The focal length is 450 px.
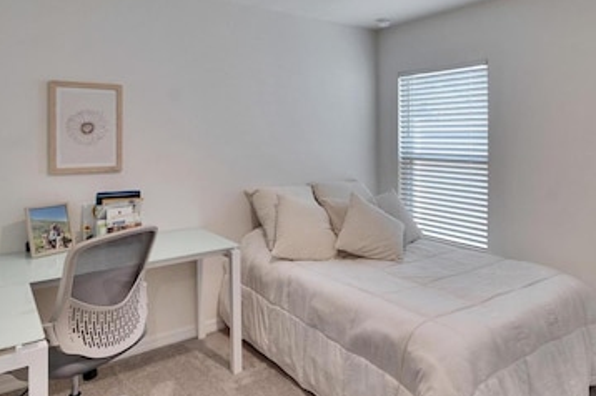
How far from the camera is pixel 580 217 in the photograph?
267cm

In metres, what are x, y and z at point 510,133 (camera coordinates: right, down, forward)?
(1.48, -0.45, 2.97)

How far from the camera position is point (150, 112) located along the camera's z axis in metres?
2.98

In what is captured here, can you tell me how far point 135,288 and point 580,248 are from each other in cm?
252

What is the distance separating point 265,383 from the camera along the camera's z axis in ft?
8.83

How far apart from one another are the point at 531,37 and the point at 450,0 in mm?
633

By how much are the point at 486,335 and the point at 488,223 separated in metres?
1.49

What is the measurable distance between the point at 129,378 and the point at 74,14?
7.08ft

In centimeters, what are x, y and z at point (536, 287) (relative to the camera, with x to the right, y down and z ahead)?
(127, 46, 237)

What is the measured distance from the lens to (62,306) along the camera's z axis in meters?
1.88

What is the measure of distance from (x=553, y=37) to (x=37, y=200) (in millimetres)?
3278

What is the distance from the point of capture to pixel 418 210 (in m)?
3.81

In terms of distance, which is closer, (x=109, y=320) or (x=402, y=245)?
(x=109, y=320)

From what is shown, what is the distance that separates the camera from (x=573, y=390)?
2195 millimetres

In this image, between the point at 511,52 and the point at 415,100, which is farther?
the point at 415,100

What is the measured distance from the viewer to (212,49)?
3156 mm

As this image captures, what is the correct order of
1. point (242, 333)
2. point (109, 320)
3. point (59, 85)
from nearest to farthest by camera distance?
point (109, 320), point (59, 85), point (242, 333)

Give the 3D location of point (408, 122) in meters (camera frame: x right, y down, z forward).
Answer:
(0.98, -0.68, 3.82)

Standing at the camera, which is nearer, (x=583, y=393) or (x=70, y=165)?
(x=583, y=393)

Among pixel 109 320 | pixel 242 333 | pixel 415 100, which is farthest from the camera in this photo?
pixel 415 100

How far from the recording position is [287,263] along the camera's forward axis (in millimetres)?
2892

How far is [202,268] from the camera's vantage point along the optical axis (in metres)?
3.21

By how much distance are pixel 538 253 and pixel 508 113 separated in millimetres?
953
